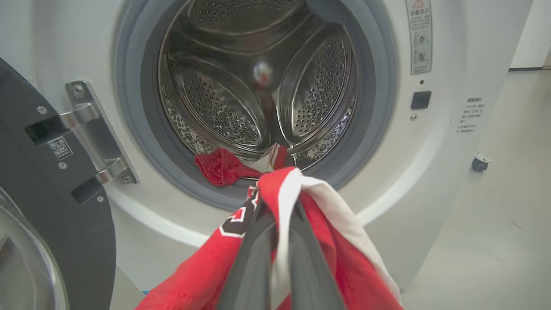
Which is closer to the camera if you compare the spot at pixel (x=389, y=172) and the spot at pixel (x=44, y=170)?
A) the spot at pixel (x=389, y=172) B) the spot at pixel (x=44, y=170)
B
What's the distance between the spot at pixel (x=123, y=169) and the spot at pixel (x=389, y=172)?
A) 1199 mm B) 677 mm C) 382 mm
C
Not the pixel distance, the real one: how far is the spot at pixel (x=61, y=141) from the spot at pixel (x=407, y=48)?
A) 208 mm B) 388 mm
B
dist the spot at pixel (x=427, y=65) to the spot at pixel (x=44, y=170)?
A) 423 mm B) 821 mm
A
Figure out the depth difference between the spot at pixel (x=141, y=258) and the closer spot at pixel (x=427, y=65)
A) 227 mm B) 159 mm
B
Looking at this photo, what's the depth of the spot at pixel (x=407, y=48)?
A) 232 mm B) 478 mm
A
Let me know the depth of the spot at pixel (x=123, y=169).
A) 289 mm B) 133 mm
A
